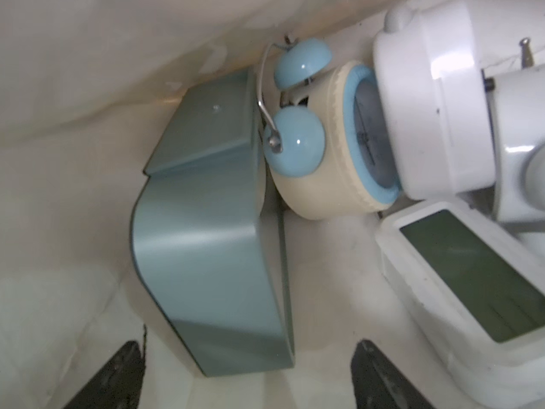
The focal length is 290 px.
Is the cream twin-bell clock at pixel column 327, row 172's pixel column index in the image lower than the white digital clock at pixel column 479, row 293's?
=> yes
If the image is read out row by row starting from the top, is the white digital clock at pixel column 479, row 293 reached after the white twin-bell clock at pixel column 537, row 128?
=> yes
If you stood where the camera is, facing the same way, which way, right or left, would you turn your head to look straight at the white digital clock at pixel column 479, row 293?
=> right
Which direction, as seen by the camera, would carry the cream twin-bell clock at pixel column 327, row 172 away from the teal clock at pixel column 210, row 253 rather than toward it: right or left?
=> right
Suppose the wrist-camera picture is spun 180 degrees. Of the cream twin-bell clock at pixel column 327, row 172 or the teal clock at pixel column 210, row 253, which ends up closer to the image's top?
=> the teal clock
